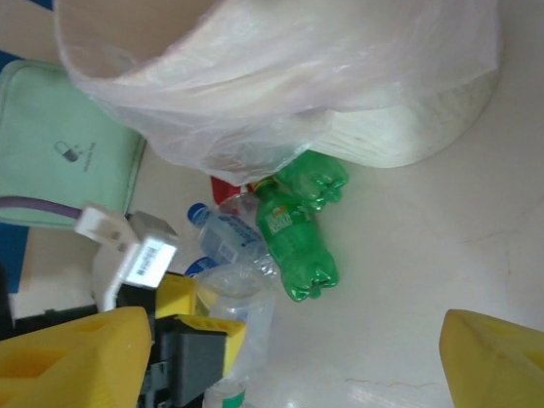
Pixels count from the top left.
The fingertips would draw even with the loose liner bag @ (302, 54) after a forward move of 4 in.
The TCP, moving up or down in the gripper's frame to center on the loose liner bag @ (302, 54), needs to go 2 in up.
